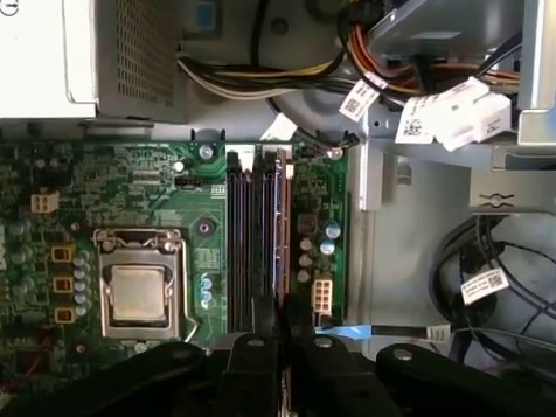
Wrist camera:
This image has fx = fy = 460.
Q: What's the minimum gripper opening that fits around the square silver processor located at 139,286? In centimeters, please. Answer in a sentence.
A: A gripper closing on the square silver processor located at 139,286 needs an opening of about 3.1 cm.
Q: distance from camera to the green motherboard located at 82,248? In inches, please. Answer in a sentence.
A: The green motherboard located at 82,248 lies at roughly 10.5 in from the camera.
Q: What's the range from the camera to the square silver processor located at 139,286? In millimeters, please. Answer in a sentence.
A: Seen from the camera, the square silver processor located at 139,286 lies at a depth of 266 mm.
